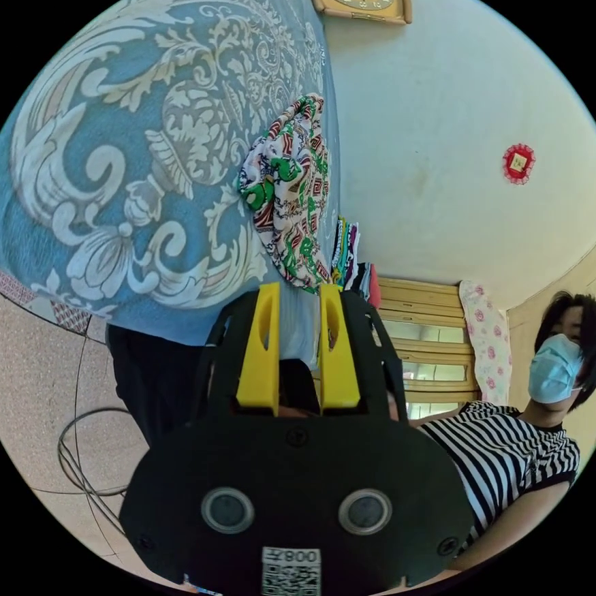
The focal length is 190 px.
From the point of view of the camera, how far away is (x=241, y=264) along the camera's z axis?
183 millimetres

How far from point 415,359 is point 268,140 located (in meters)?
2.405

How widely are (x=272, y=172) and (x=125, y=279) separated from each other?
0.153 metres

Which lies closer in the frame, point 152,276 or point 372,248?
point 152,276

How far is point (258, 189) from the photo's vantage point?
6.18 inches

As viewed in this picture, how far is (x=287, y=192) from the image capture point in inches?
7.04

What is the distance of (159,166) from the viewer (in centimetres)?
7.8

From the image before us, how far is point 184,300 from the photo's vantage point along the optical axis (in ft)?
0.423

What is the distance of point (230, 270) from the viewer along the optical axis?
0.168 meters

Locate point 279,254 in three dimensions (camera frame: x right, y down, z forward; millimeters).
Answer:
(-26, -62, 266)

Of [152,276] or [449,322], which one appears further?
[449,322]

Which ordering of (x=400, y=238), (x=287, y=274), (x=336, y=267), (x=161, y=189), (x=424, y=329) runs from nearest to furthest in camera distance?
1. (x=161, y=189)
2. (x=287, y=274)
3. (x=336, y=267)
4. (x=400, y=238)
5. (x=424, y=329)

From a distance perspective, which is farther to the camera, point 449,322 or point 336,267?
point 449,322

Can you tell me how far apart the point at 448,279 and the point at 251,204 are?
2.764m

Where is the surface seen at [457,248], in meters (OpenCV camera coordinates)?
(1.629, -0.493, 1.506)

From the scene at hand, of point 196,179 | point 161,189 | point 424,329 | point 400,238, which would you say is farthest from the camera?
point 424,329

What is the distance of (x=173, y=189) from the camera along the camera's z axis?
93 millimetres

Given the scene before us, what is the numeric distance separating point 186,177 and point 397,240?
195.6cm

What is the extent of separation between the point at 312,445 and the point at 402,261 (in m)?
2.309

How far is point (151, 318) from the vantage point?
11.9 centimetres

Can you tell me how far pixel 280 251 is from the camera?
0.261 meters

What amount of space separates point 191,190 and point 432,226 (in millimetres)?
1881

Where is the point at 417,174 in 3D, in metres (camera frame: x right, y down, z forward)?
(0.825, -0.834, 0.988)
